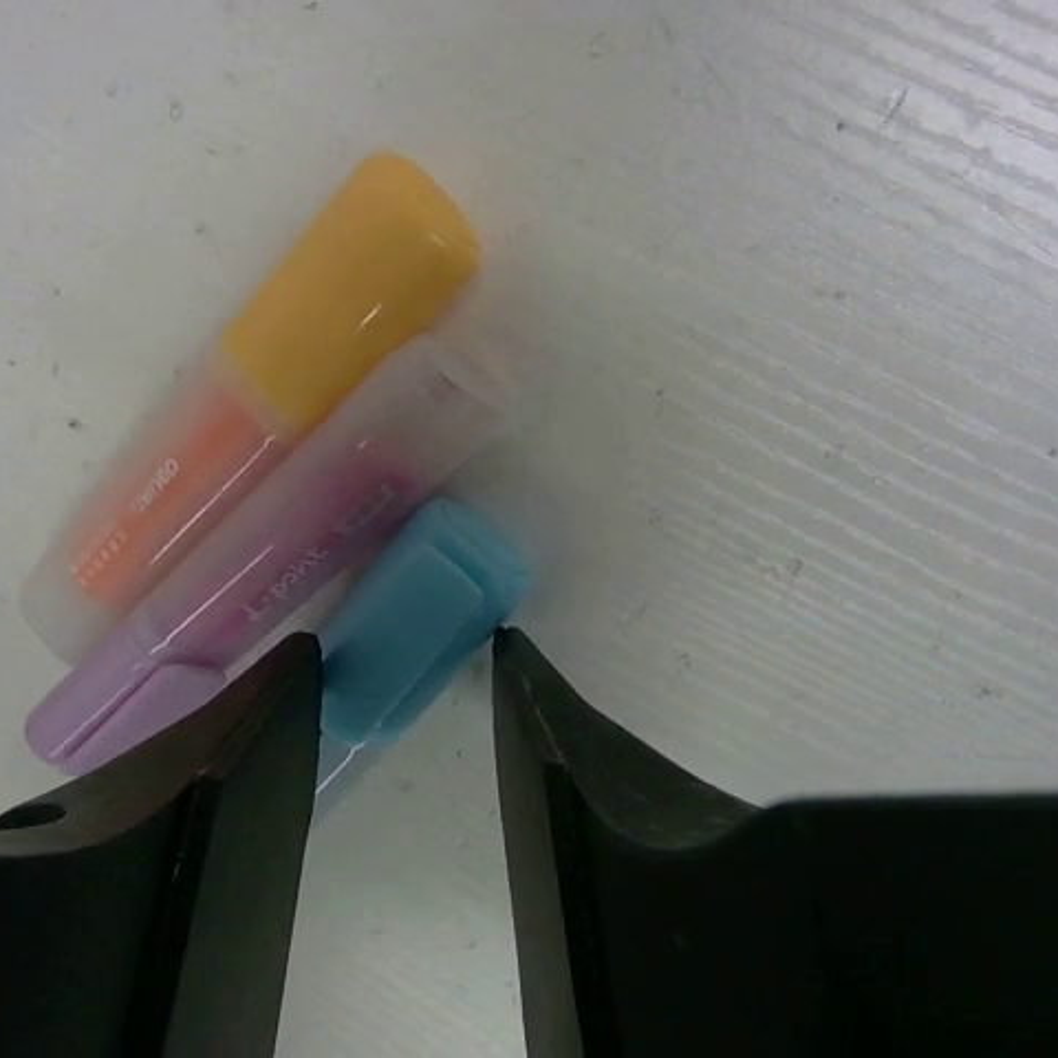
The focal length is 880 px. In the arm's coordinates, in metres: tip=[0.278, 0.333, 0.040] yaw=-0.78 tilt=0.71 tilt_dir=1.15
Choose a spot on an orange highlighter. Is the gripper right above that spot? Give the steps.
Orange highlighter: at (386, 254)
Spot straight below the gripper: (408, 647)
Gap right in the image ~ 0.000 m
Gap up in the image ~ 0.064 m
Image right, in the arm's axes = (cos(yaw), sin(yaw)) = (cos(-0.78), sin(-0.78)) = (0.711, -0.703)
Image up, in the arm's axes = (-sin(yaw), cos(yaw)) = (0.703, 0.711)
Move = gap right * image right + gap up * image up = 0.000 * (0.711, -0.703) + 0.064 * (0.703, 0.711) = (0.045, 0.046) m
Goal = tip + move = (0.278, 0.333) + (0.045, 0.046) = (0.323, 0.379) m
Distance to move = sqrt(0.045**2 + 0.046**2) = 0.064 m
Lined up (within 0.02 m)? 0.064 >= 0.02, so no
